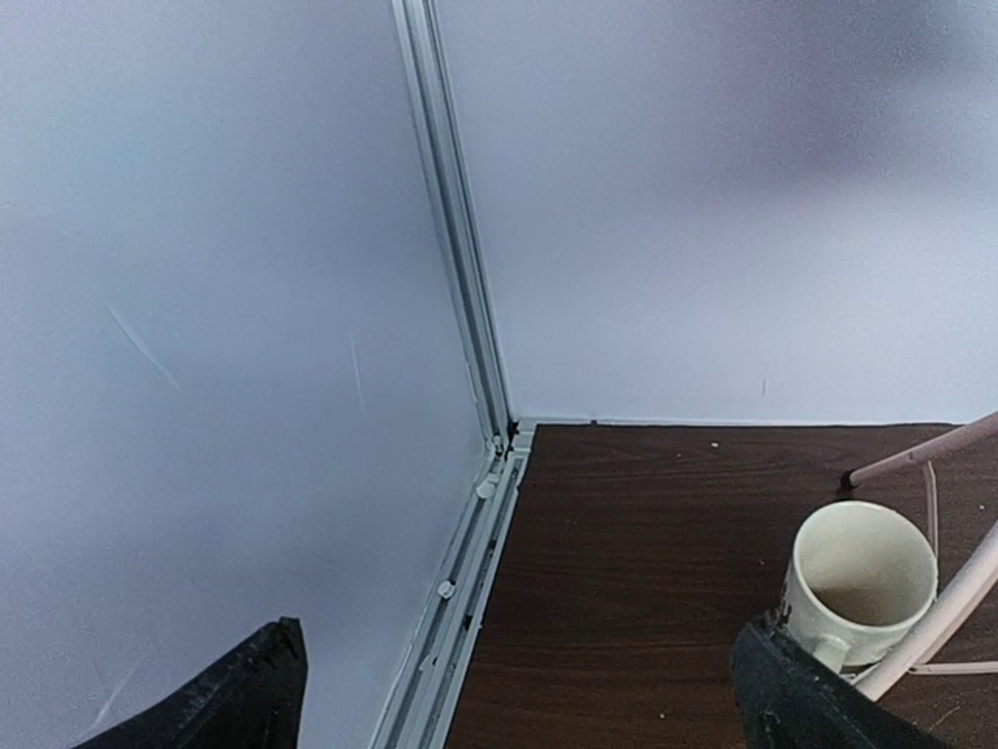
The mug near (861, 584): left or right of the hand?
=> The answer is right.
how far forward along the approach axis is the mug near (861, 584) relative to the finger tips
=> Something like 5.5 inches.
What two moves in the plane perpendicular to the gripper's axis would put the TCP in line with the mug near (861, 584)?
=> Go 9.0 inches to the right and 5.8 inches down.
